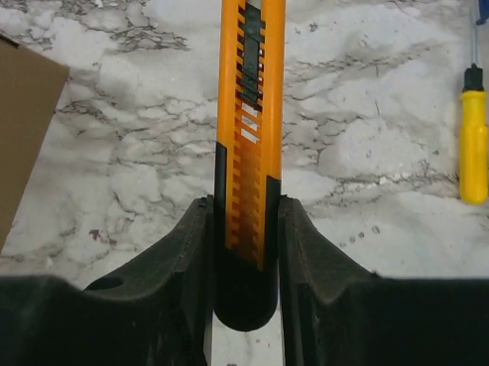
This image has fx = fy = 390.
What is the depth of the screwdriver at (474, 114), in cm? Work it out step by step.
Physical size ≈ 14.1 cm
Edge pixels: (474, 13), (474, 203)
Apparent size = 203 - 13 = 190 px
Depth = focal length × physical size / apparent size = 390 × 14.1 / 190 = 28.9 cm
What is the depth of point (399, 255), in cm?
29.3
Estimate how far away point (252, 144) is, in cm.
13.8
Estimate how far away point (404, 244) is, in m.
0.293
